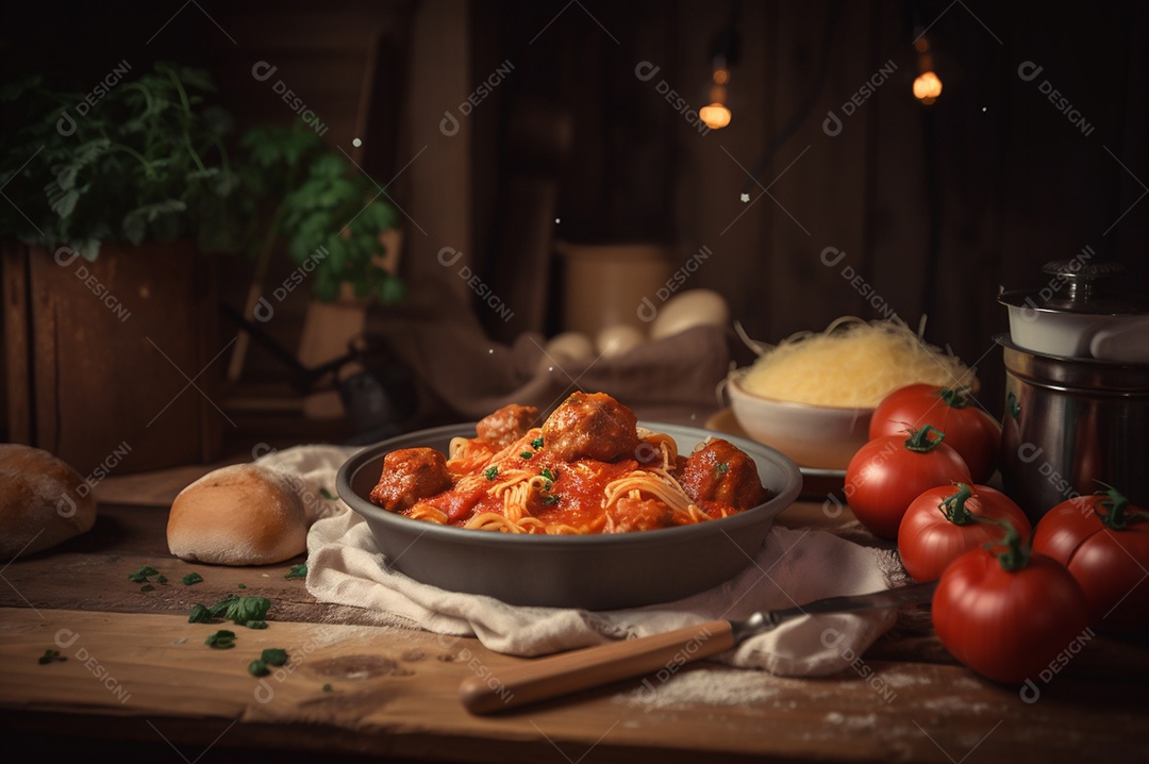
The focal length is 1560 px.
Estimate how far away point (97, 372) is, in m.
1.023
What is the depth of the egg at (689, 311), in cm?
126.1
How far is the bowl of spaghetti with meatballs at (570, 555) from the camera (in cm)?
82.2
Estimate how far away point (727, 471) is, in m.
0.833
